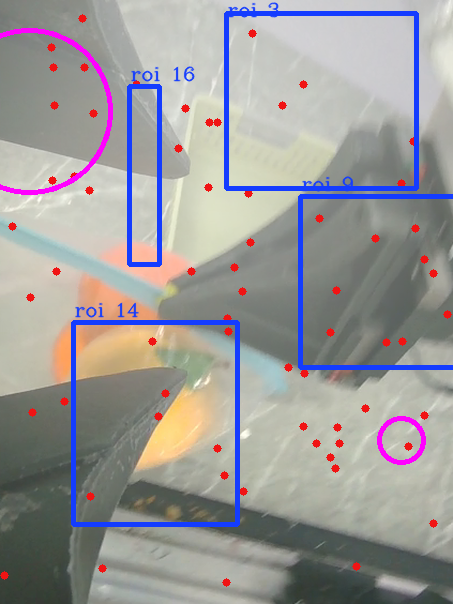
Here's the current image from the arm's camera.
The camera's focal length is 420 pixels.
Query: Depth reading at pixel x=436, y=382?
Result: 0.611 metres
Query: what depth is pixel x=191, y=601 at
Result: 0.414 metres
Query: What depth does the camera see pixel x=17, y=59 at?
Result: 0.074 metres
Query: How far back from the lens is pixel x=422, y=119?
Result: 0.767 metres
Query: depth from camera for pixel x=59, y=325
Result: 0.439 metres
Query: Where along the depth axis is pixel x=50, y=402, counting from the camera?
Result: 0.109 metres
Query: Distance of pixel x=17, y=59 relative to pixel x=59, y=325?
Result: 0.396 metres
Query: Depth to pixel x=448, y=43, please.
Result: 0.100 metres
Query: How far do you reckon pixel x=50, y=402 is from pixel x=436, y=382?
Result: 0.620 metres
